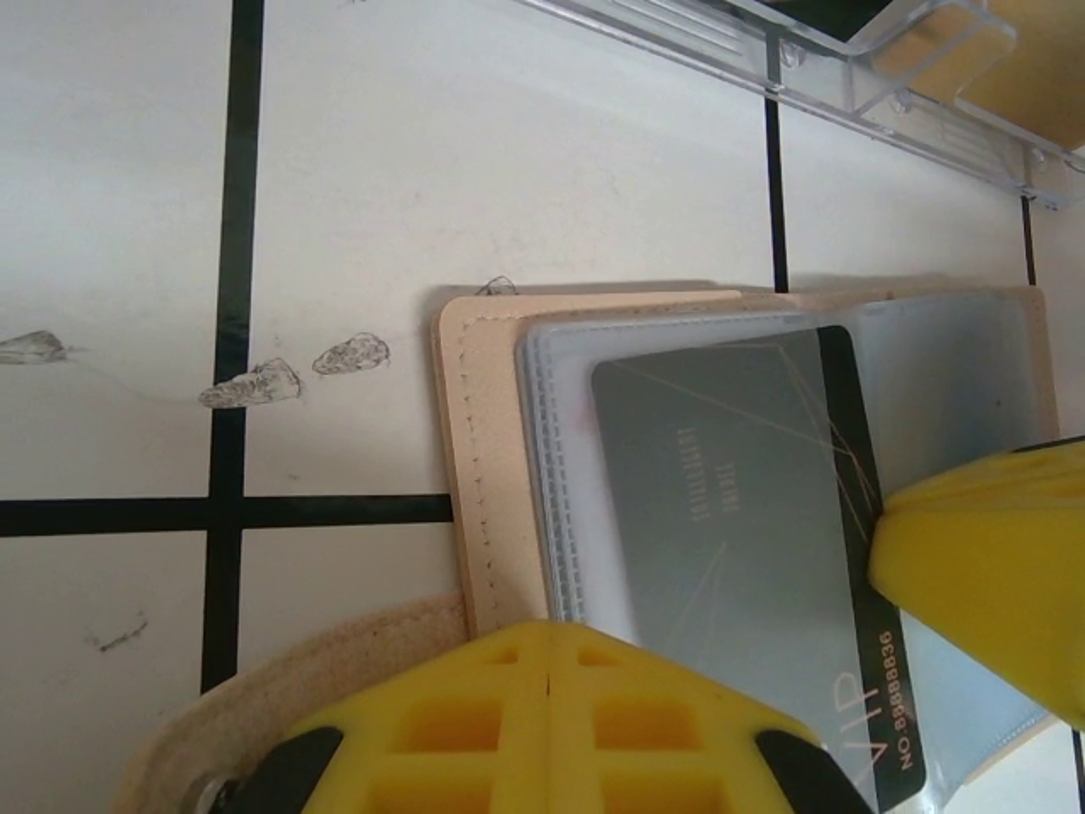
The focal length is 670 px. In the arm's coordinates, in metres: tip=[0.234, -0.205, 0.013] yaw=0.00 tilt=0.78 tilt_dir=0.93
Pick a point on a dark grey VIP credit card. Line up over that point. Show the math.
Dark grey VIP credit card: pixel (736, 441)
Going straight down, the gripper lands at: (527, 647)
Offset right in the image ≈ 0.035 m
Offset up in the image ≈ 0.031 m
Image right, in the arm's axes = (cos(yaw), sin(yaw)) = (cos(0.00), sin(0.00)) = (1.000, 0.000)
Image up, in the arm's axes = (-sin(yaw), cos(yaw)) = (0.000, 1.000)
Move = offset right · image right + offset up · image up = 0.035 · (1.000, 0.000) + 0.031 · (0.000, 1.000) = (0.035, 0.031) m
New position = tip + move = (0.234, -0.205) + (0.035, 0.031) = (0.269, -0.174) m
Length of the move = √(0.035² + 0.031²) = 0.047 m
Lined up to begin with (within 0.02 m)? 0.047 ≥ 0.02, so no
